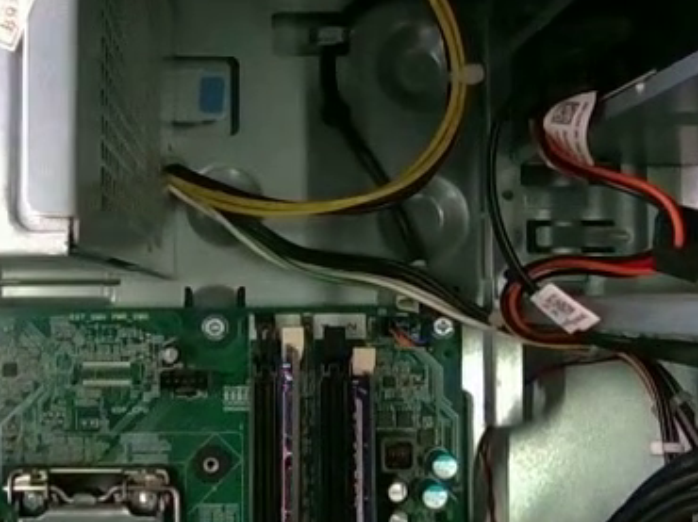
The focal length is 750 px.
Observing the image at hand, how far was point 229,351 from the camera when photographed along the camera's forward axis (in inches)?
9.22

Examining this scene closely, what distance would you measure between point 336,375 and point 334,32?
112 millimetres

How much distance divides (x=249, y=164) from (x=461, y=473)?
12.1cm

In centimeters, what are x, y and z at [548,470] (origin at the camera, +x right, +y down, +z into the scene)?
(6.7, 7.1, 26.2)

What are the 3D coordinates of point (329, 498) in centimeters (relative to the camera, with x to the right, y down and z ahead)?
(-0.6, 7.3, 22.8)

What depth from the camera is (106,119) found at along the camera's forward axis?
0.118 meters

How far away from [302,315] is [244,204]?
0.148 feet

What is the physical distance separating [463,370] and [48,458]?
5.31 inches

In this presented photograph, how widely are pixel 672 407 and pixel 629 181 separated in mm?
73

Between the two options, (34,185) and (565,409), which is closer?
(34,185)

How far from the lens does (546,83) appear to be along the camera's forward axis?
19.8cm

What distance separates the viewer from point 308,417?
23.2 centimetres

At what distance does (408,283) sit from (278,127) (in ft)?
0.222

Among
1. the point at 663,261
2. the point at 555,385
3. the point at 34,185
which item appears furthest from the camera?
the point at 555,385

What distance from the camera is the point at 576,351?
0.263 m

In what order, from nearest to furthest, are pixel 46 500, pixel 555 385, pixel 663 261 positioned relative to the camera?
pixel 663 261, pixel 46 500, pixel 555 385

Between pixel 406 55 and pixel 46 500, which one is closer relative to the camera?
pixel 46 500

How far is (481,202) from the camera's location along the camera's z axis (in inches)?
10.15

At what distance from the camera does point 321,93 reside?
25.3cm

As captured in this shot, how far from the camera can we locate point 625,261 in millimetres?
194

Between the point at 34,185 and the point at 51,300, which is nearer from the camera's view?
the point at 34,185

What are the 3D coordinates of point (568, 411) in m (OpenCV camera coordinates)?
(0.074, 0.052, 0.265)

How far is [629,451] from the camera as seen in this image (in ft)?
0.879
